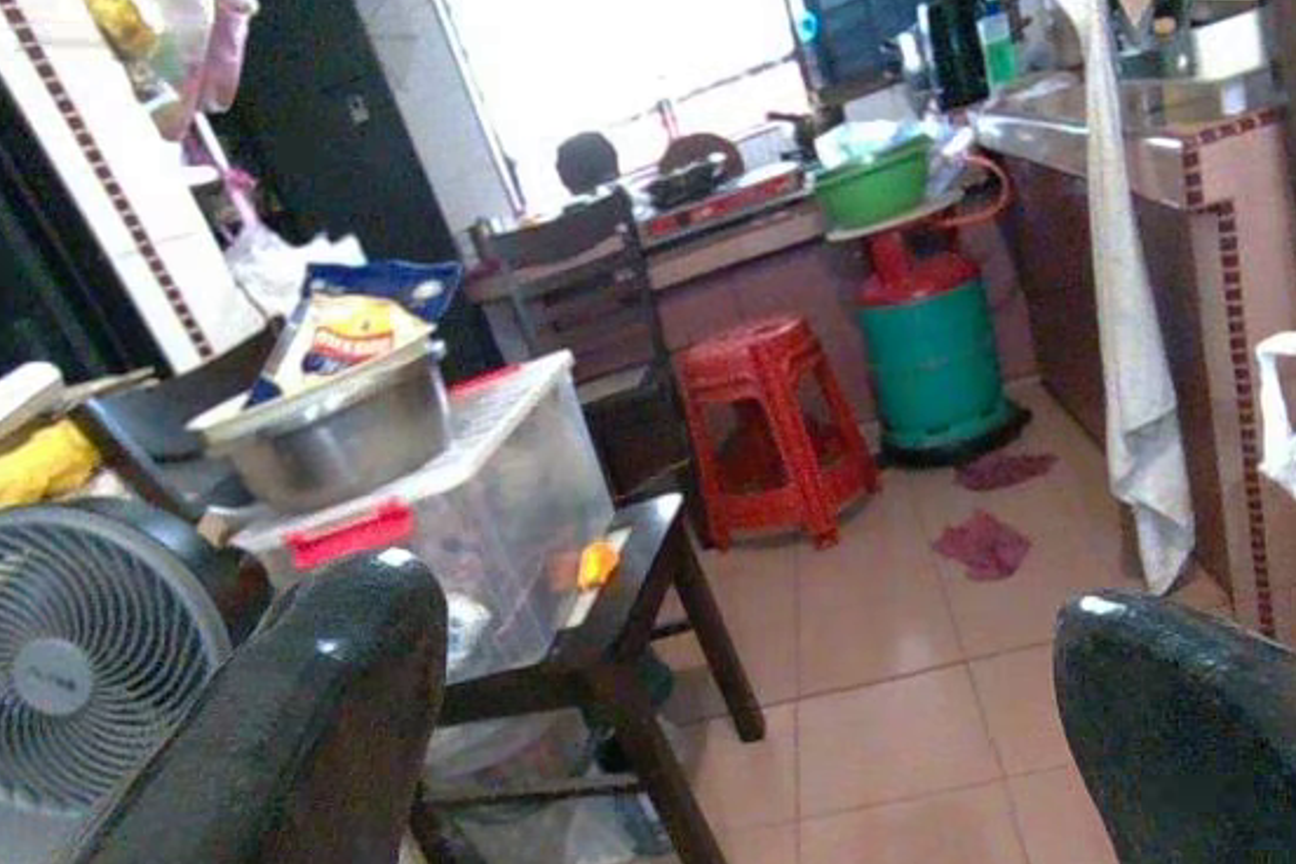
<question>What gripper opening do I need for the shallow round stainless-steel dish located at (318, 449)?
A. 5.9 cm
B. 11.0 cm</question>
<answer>B</answer>
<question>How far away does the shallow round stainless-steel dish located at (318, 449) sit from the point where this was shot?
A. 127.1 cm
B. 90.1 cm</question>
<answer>B</answer>
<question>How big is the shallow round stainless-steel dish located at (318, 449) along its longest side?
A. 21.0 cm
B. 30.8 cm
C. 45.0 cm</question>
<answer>A</answer>
